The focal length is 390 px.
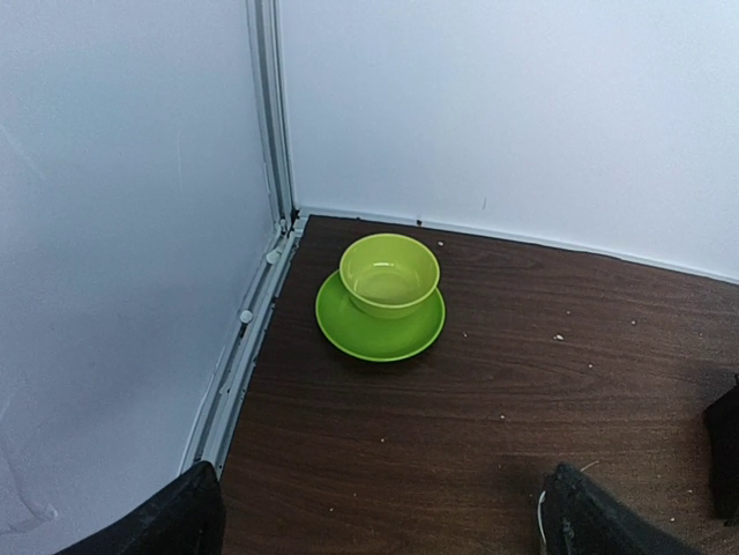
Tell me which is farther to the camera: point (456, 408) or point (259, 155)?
point (259, 155)

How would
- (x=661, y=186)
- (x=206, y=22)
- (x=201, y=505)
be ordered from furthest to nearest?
(x=661, y=186) → (x=206, y=22) → (x=201, y=505)

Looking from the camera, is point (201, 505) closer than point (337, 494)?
Yes

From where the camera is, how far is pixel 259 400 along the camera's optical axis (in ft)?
1.272

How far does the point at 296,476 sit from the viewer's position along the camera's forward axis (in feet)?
1.107

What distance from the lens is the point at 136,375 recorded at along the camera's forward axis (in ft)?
0.937

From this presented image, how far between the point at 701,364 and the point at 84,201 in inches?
28.72

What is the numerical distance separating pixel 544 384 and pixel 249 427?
0.329 meters

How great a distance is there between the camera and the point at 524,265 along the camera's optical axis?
541 millimetres

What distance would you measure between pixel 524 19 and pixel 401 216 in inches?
13.61

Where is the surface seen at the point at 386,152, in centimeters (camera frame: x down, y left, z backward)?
(-19.4, -1.0, -52.7)

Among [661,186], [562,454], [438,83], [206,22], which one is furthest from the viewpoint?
[661,186]

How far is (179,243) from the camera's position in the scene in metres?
0.340

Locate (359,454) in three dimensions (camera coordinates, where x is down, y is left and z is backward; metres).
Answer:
(0.161, 0.019, -0.356)

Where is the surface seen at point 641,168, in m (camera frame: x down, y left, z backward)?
(-0.179, -0.388, -0.467)

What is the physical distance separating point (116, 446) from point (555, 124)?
0.608 m

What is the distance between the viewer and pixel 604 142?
1.492ft

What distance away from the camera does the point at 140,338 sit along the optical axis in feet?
0.952

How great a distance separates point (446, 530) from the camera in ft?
1.014

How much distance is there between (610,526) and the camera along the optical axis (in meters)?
0.057

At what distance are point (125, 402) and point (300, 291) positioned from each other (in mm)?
264

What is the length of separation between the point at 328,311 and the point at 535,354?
0.835 feet

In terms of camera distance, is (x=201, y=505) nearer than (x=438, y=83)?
Yes
